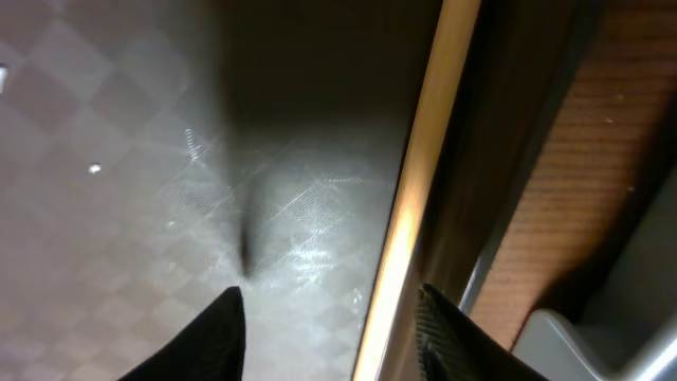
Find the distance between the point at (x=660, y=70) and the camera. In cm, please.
8.0 centimetres
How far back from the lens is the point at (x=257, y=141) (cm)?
8.3 centimetres
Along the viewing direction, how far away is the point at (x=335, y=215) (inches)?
3.7 inches
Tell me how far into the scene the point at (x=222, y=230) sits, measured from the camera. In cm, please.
9.6 centimetres
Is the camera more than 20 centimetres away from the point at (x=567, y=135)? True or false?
false
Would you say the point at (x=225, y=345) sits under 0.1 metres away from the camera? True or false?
true
